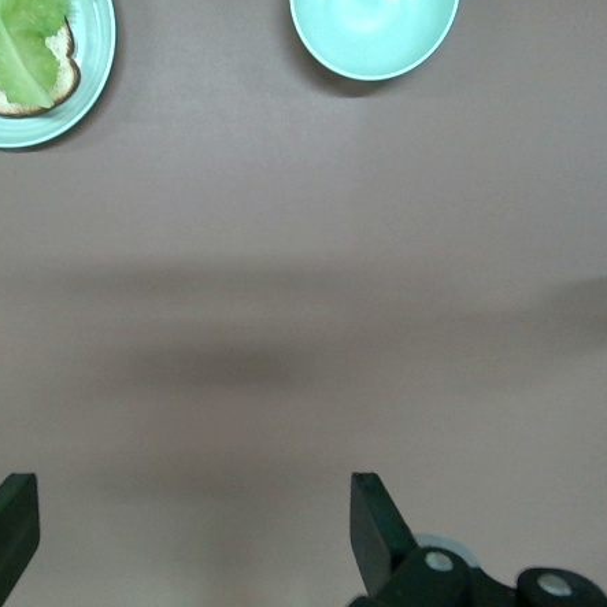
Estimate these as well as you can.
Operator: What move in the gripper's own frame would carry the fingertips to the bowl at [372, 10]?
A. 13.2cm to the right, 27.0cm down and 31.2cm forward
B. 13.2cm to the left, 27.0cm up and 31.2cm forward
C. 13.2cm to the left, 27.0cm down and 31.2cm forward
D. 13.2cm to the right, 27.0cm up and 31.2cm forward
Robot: D
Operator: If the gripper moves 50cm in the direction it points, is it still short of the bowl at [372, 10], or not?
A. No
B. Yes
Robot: A
